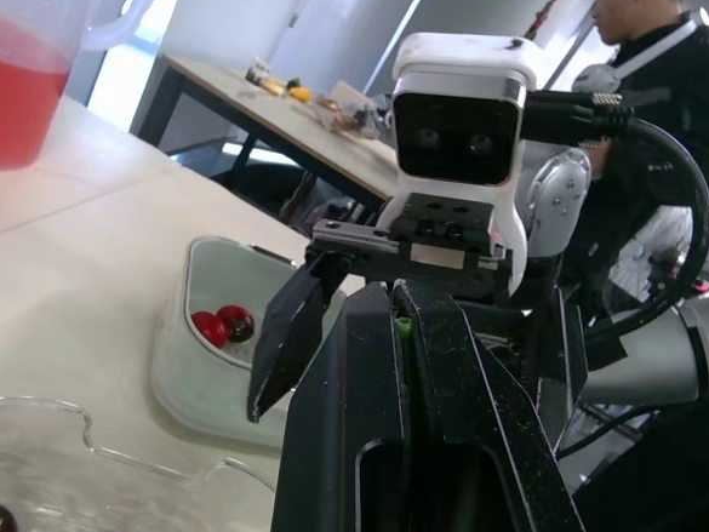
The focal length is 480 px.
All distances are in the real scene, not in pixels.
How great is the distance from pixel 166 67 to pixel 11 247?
0.96 metres

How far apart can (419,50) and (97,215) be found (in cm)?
41.3

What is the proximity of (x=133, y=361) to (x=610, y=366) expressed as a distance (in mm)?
318

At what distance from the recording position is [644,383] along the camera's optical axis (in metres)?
0.30

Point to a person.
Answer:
[653, 38]

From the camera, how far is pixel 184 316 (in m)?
0.27

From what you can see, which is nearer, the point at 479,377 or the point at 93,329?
the point at 479,377

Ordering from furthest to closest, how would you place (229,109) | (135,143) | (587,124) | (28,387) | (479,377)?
(229,109), (135,143), (28,387), (587,124), (479,377)

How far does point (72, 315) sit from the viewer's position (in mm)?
331

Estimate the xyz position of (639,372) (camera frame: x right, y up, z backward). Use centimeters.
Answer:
(18.2, -6.8, -30.5)

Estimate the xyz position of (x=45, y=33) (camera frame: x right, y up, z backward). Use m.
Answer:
(-0.270, 0.203, -0.405)

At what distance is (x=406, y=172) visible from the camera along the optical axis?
17.9 centimetres

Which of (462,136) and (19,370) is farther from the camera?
(19,370)

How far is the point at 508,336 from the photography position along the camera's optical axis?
164 mm

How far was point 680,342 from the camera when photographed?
11.87 inches

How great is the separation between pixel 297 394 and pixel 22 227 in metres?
0.42

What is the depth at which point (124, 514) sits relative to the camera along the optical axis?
0.785ft

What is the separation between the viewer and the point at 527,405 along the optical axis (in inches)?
2.51
